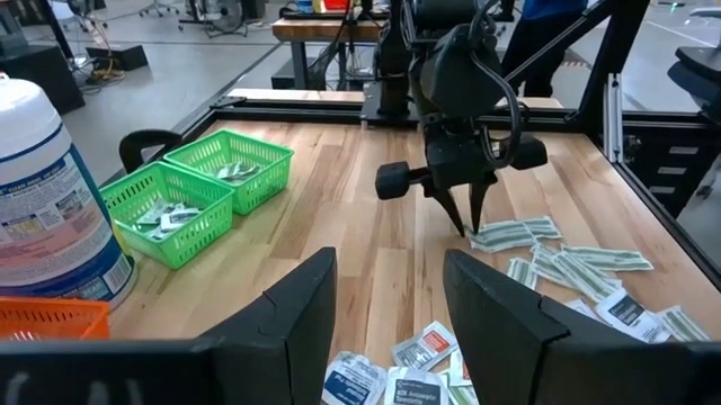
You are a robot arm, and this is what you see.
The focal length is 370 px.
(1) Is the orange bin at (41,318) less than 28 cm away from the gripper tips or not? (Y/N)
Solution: N
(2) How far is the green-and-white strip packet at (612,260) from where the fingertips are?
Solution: 41.9 cm
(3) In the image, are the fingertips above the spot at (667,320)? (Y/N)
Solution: Y
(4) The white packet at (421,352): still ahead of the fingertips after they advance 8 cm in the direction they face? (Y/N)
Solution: Y
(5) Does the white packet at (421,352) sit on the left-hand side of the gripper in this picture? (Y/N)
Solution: N
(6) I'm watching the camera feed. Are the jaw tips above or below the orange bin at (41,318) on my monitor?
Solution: above
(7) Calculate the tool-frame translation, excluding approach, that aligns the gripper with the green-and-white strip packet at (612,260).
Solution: right by 27.8 cm, then down by 14.6 cm
